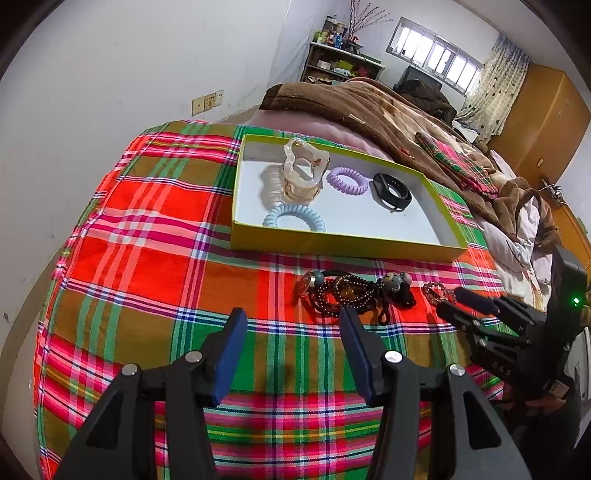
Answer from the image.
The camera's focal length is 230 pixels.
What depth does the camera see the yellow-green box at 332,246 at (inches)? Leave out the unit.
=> 7.5
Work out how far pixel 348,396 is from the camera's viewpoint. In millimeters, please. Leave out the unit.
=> 138
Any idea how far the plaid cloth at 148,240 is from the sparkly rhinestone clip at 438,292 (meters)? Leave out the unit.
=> 0.294
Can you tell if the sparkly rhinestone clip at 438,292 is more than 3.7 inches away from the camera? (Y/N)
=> Y
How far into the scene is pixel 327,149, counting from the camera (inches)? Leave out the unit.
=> 10.7
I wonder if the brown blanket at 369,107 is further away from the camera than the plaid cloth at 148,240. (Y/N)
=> Y
